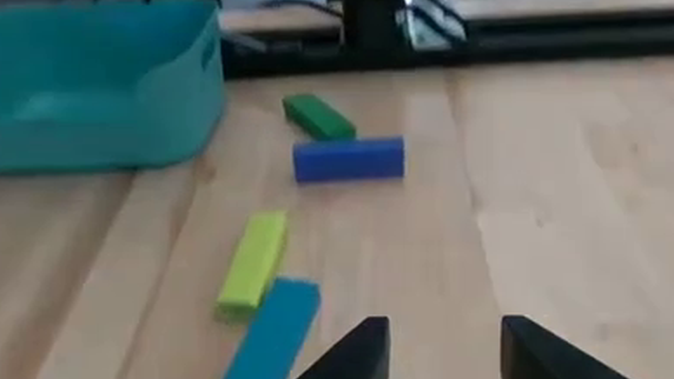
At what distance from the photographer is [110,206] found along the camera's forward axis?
40.0 centimetres

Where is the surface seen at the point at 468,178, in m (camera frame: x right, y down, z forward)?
(0.090, -0.007, 0.385)

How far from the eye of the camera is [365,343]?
8.9 cm

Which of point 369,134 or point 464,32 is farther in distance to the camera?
point 464,32

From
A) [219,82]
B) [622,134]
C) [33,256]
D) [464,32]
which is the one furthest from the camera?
[464,32]

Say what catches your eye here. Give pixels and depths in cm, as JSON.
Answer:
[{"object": "tray", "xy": [59, 54], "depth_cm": 52.9}, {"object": "green bar", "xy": [318, 117], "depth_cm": 44.3}]

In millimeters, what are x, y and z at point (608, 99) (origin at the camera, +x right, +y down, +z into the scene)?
(223, -73, 451)

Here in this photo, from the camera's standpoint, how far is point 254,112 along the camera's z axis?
0.490m

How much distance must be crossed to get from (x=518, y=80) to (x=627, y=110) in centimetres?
9.7

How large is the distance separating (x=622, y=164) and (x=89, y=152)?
0.376m

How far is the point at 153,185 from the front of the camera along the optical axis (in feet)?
1.366

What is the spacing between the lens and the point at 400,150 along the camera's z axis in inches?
15.06

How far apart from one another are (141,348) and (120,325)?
23 mm

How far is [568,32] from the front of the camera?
1.761ft

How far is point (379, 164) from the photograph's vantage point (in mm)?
389

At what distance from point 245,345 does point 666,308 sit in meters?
0.215

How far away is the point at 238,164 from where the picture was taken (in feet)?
1.401

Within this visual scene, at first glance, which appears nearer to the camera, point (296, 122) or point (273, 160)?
point (273, 160)
